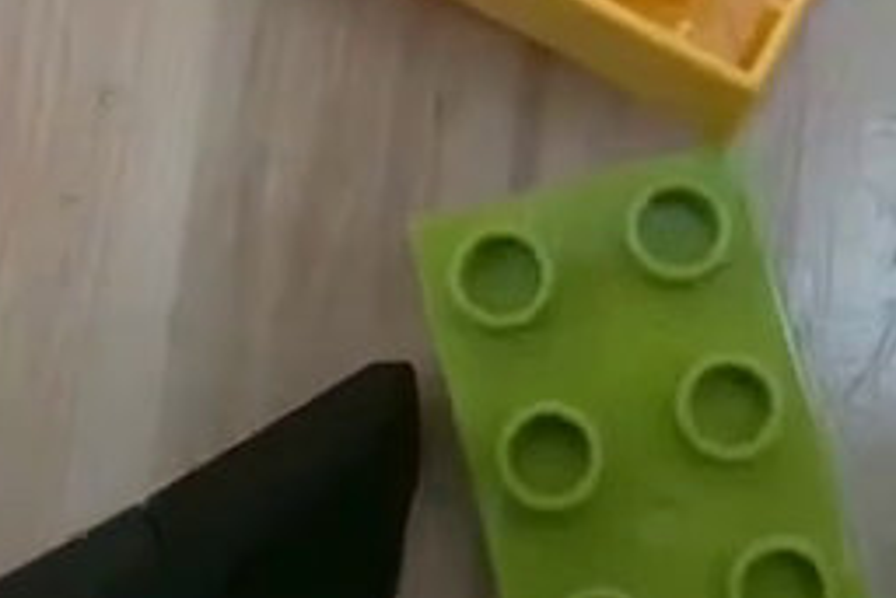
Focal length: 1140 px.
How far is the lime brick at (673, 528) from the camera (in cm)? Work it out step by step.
Physical span ≈ 2.6 cm
Edges: (495, 575), (834, 486)
Span in the image = √((834 - 495)² + (575 - 486)²) = 350 px
Distance from the camera = focal length · physical span / span in the image = 1140 · 2.6 / 350 = 8.5 cm
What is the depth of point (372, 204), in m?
0.101
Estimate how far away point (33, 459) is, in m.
0.099
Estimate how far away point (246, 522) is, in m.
0.072
